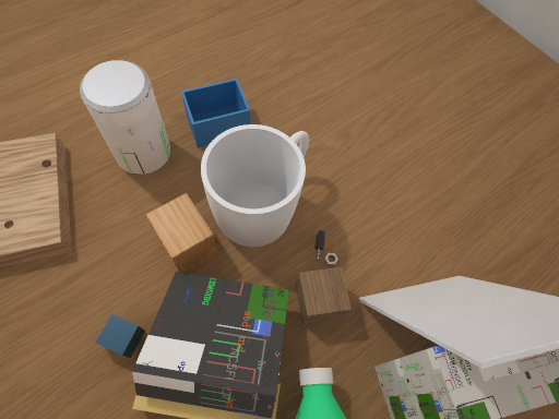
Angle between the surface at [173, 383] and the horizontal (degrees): 62
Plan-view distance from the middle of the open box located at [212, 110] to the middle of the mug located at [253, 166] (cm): 13.3
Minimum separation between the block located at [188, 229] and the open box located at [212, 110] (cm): 9.5
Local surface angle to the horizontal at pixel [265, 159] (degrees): 87
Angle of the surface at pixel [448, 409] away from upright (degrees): 0
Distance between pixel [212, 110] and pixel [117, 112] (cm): 16.8
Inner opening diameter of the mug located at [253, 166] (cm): 8.9
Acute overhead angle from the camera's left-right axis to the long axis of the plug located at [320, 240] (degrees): 80
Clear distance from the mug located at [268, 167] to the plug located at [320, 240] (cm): 3.4
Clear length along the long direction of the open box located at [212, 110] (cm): 6.4
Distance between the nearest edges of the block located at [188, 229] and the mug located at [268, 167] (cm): 1.2
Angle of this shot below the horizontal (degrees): 64
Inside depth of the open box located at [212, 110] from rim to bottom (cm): 4.5
